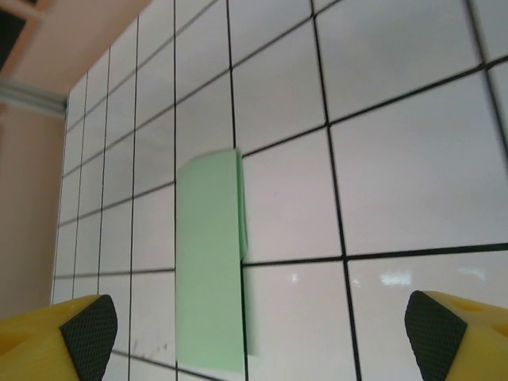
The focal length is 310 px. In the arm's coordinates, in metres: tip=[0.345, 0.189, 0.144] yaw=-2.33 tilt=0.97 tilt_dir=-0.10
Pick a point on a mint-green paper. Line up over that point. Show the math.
Mint-green paper: at (210, 222)
Where the gripper would land: (406, 287)
Offset right in the image ≈ -0.178 m
Offset up in the image ≈ 0.060 m
Image right, in the arm's axes = (cos(yaw), sin(yaw)) = (cos(-2.33), sin(-2.33)) = (-0.688, -0.725)
Image up, in the arm's axes = (-sin(yaw), cos(yaw)) = (0.725, -0.688)
Move = offset right · image right + offset up · image up = -0.178 · (-0.688, -0.725) + 0.060 · (0.725, -0.688) = (0.166, 0.088) m
Goal = tip + move = (0.345, 0.189) + (0.166, 0.088) = (0.511, 0.277) m
Distance to move = √(0.166² + 0.088²) = 0.188 m
Lined up to begin with (within 0.02 m)? 0.188 ≥ 0.02, so no
